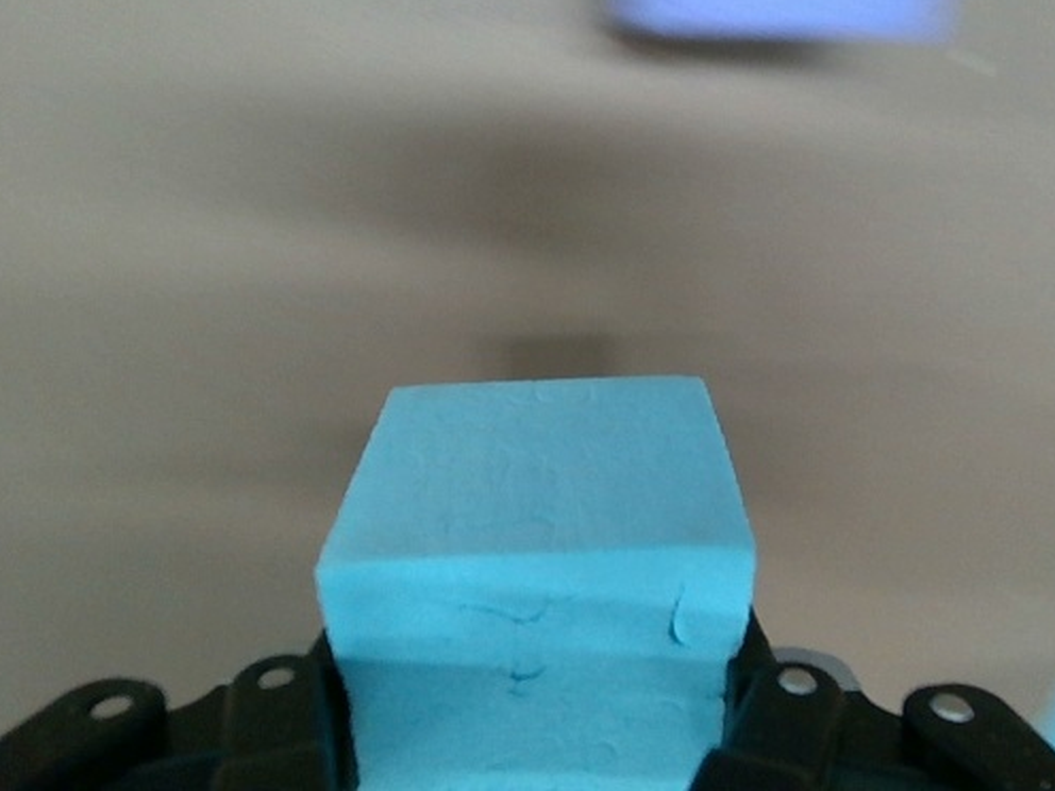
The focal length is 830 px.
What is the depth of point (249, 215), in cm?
22.5
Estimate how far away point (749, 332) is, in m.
0.245
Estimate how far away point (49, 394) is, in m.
0.237
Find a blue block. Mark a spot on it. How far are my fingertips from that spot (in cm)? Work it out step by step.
Where the fingertips would meet: pixel (552, 601), depth ≈ 16.4 cm
Blue block: pixel (534, 577), depth ≈ 11.3 cm
Ahead = object depth - fingertip depth = 11.3 - 16.4 = -5.1 cm
Right of the fingertips ≈ 0.1 cm
Down from the fingertips ≈ -2.3 cm
Straight-line distance = sqrt(ahead^2 + right^2 + down^2) = sqrt((-5.1)^2 + 0.1^2 + (-2.3)^2) = 5.6 cm
